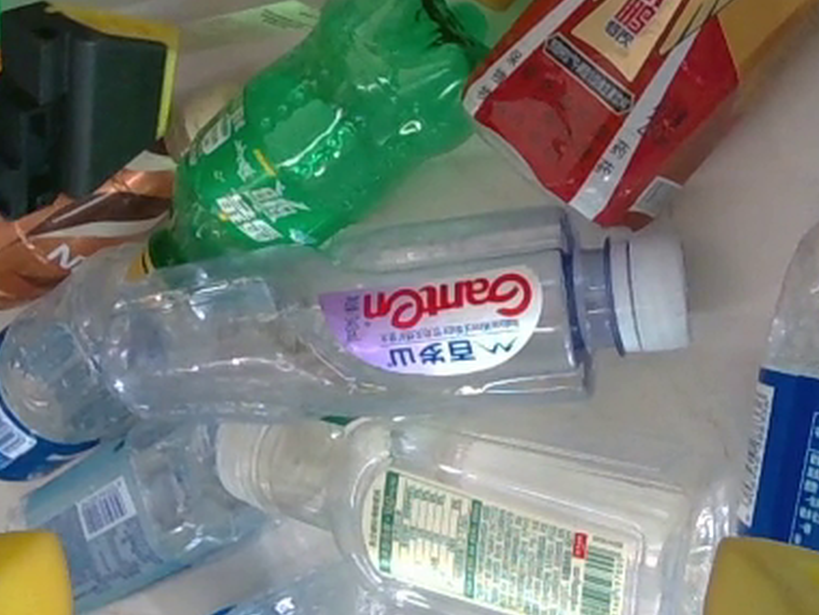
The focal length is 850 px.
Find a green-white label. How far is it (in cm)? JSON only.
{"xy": [455, 544], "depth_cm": 22.6}
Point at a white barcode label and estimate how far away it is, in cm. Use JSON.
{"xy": [106, 510], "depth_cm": 31.2}
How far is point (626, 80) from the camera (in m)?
0.204
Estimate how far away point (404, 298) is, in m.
0.234
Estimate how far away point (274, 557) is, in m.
0.340
